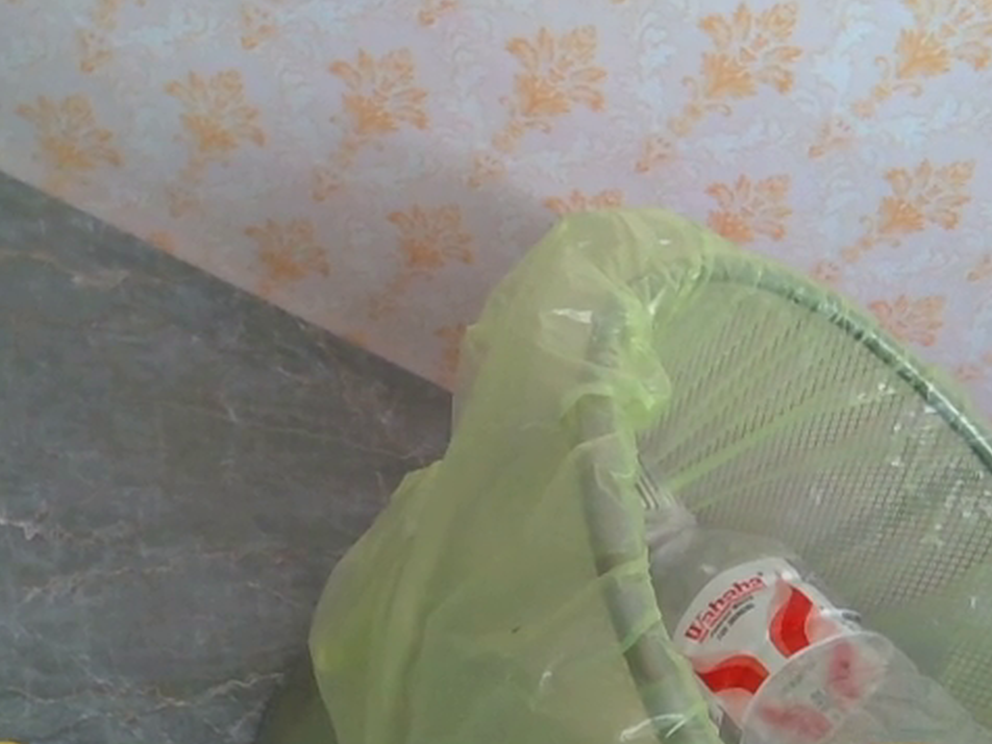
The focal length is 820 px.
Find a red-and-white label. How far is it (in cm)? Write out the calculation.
Location: (759, 615)
Edge pixels: (710, 581), (838, 715)
Size in the image = √((838 − 710)² + (715 − 581)²) = 185 px
Real size ≈ 6.4 cm
Depth = focal length × real size ÷ size in the image = 820 × 6.4 ÷ 185 = 28.4 cm
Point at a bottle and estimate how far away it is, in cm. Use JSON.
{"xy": [809, 688], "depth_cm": 28.3}
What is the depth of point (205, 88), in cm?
44.9
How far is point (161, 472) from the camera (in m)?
0.443
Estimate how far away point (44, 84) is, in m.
0.455
